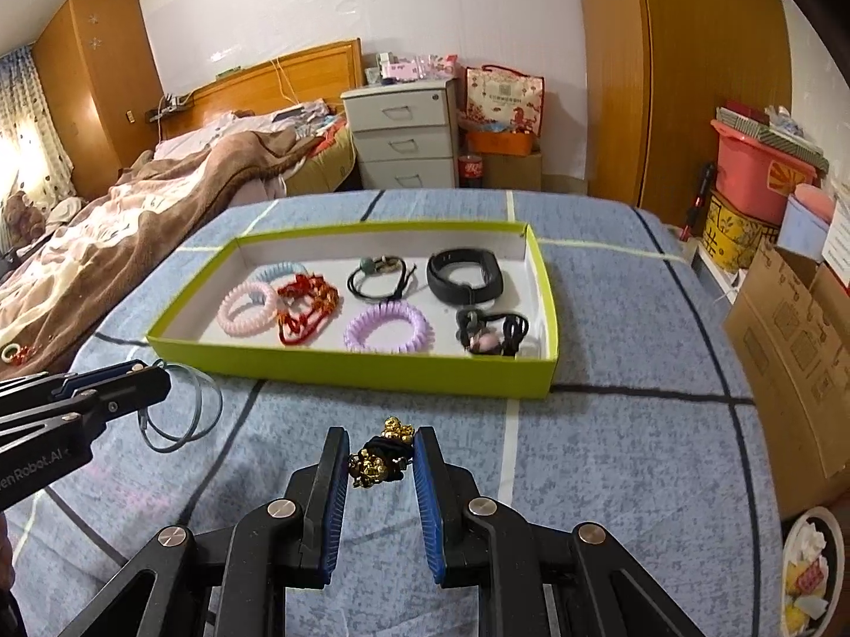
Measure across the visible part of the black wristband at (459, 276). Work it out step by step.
Actual span ≈ 5.3 cm
Endpoints: (427, 280), (502, 273)
Span in the image = sqrt((502 - 427)^2 + (280 - 273)^2) = 75 px
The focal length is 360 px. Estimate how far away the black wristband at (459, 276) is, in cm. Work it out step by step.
Depth = focal length * actual span / span in the image = 360 * 5.3 / 75 = 25.4 cm
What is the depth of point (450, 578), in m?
0.06
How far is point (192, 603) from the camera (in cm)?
5.4
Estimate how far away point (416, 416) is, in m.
0.19
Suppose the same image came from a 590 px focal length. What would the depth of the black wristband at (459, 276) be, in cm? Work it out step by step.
Depth = focal length * actual span / span in the image = 590 * 5.3 / 75 = 41.7 cm
